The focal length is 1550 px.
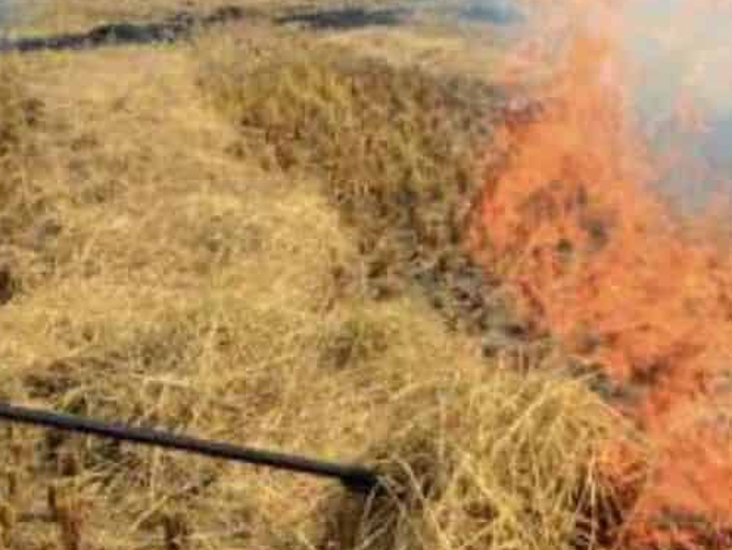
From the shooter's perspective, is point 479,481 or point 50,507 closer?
point 479,481

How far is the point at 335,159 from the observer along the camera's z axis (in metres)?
11.1

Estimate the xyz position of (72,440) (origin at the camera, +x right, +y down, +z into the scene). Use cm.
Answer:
(-113, 64, 597)

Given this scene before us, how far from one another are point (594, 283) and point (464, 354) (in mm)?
1600

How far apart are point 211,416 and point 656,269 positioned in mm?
3115

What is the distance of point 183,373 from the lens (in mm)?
6441

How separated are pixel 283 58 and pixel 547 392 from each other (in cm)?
1163

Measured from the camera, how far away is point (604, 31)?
10.1 m

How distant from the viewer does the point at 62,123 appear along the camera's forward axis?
12032 millimetres

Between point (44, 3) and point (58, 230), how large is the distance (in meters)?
17.5

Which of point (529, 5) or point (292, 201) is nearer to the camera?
point (292, 201)

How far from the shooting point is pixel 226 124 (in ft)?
39.9

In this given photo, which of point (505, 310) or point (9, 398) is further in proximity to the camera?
point (505, 310)

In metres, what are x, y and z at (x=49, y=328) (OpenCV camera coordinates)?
(-1.44, 0.24, 7.08)

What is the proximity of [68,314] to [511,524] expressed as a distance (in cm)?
354

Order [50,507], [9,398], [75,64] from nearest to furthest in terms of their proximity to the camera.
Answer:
[50,507] < [9,398] < [75,64]

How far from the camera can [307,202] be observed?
30.8 feet

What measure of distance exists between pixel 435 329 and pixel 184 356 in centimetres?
126

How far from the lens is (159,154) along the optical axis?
10.6 m

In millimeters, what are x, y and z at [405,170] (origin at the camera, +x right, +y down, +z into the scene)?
(276, -722, 10854)

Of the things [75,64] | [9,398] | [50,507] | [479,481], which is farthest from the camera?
[75,64]

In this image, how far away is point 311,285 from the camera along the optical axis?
7854 millimetres

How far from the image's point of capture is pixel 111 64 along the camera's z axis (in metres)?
16.1
